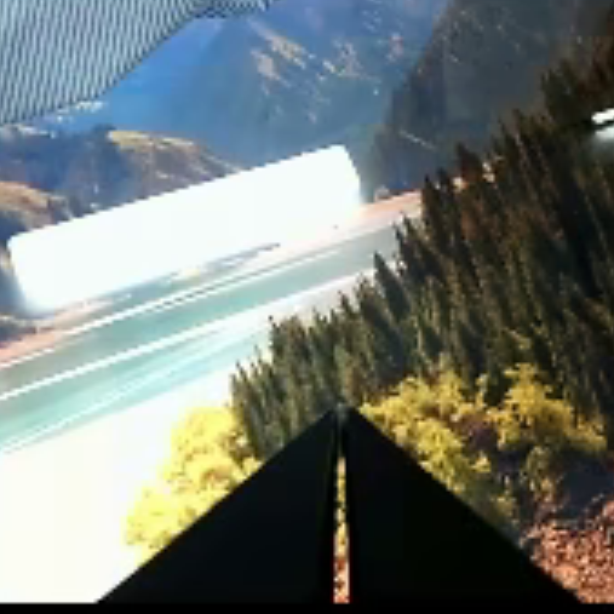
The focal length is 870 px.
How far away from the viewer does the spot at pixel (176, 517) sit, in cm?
The spot at pixel (176, 517) sits about 46.8 cm away.
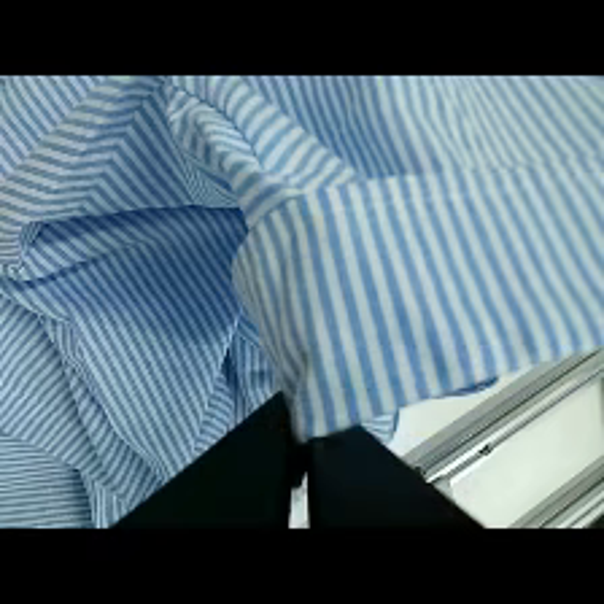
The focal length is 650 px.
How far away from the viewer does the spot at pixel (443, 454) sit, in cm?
The spot at pixel (443, 454) sits about 44.1 cm away.
